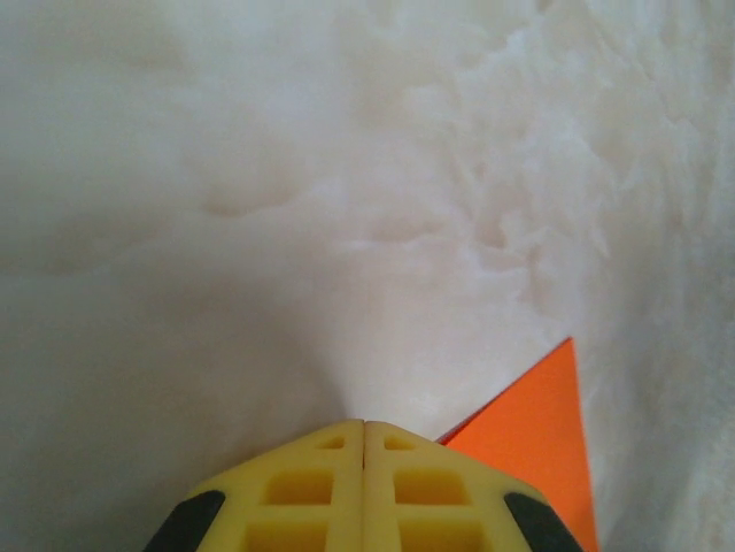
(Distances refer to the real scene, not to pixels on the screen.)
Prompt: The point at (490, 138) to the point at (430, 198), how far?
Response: 1.2 in

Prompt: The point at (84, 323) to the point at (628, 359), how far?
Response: 7.8 in

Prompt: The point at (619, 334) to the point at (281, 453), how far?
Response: 6.2 in

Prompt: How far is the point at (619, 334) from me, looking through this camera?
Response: 7.1 in

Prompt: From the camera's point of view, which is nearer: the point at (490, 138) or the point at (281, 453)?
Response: The point at (281, 453)

